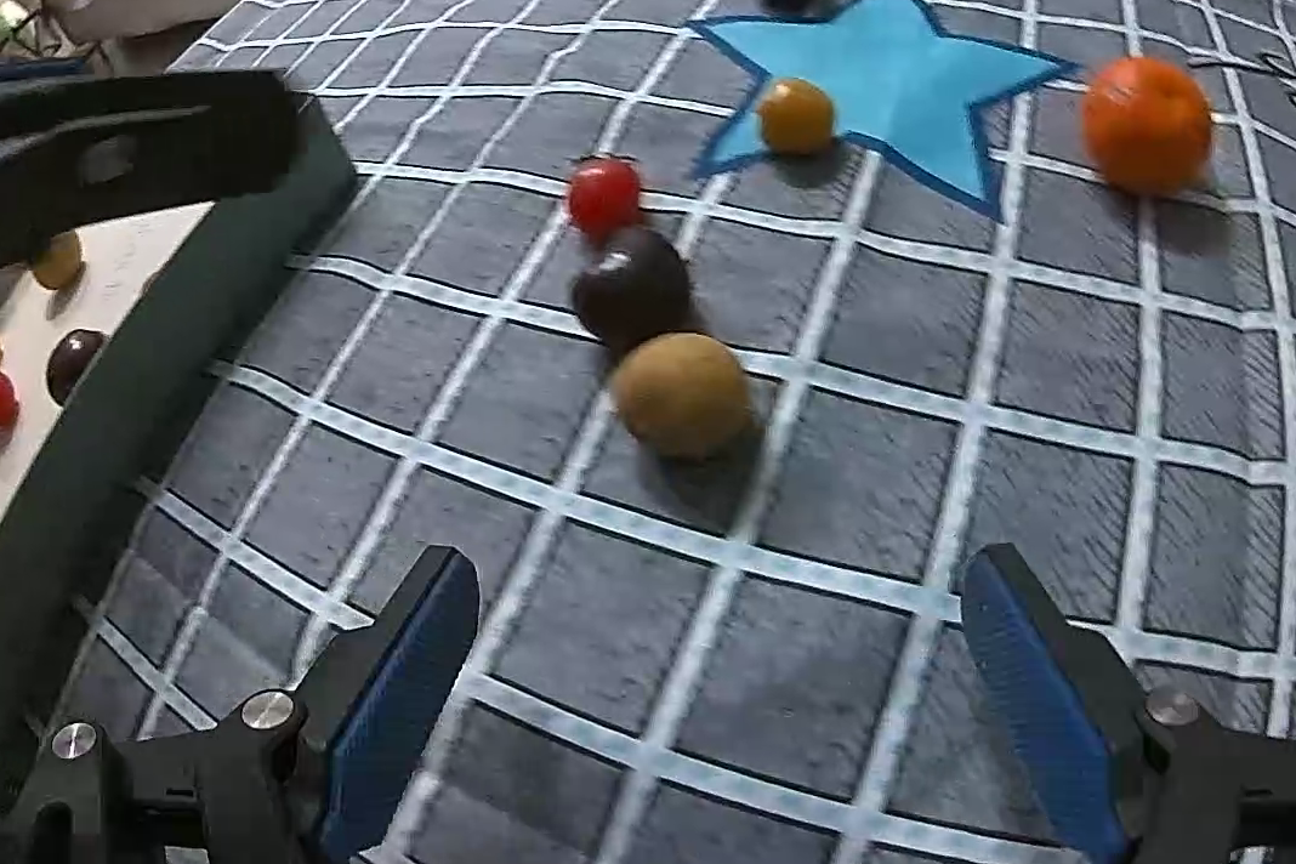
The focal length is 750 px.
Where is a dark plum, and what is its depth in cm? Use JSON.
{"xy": [631, 286], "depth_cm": 16.0}
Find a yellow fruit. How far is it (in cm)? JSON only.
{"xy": [796, 117], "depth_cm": 19.4}
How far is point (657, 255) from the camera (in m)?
0.163
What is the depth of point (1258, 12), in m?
0.233
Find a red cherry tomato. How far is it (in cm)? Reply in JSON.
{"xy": [604, 195], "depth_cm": 18.6}
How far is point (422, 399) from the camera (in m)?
0.173
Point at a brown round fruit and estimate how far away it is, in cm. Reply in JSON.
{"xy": [680, 396], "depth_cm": 14.1}
